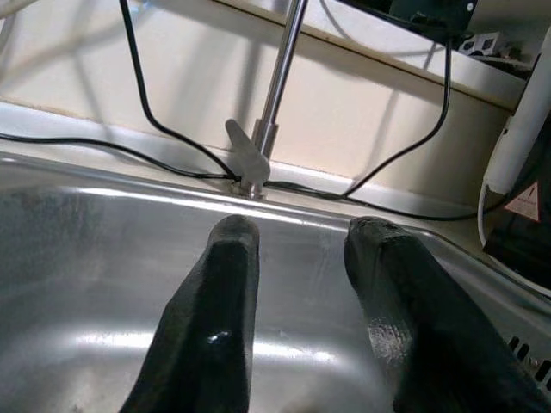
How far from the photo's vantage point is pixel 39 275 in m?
0.294

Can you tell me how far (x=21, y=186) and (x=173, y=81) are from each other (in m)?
0.203

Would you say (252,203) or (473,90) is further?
(473,90)

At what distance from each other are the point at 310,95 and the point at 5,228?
352 millimetres

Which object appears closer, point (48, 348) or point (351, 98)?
point (48, 348)

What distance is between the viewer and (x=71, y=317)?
1.074ft

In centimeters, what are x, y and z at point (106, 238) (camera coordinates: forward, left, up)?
(32.7, 15.9, -3.4)

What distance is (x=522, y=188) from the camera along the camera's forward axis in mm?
412

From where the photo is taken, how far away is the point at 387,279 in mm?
72

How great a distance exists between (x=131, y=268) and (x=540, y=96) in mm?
510

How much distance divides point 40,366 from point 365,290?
339 millimetres

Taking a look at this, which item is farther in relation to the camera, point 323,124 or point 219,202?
point 323,124

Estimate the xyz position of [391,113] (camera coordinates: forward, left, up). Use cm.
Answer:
(48.9, -16.8, 12.8)

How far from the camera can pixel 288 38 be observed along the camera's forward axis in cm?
35.5

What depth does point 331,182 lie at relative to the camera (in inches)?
19.51

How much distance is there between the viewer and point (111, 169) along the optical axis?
0.364 meters

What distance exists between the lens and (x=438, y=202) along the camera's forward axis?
556 millimetres

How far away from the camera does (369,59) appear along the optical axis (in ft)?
1.480

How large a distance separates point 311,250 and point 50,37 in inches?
14.24

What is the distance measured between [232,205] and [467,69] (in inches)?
14.32

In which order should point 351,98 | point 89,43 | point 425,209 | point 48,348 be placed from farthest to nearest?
point 425,209 → point 351,98 → point 89,43 → point 48,348

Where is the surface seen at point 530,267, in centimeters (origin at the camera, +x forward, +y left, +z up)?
(39.2, -29.5, -7.4)

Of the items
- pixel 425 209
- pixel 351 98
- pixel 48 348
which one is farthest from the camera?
pixel 425 209
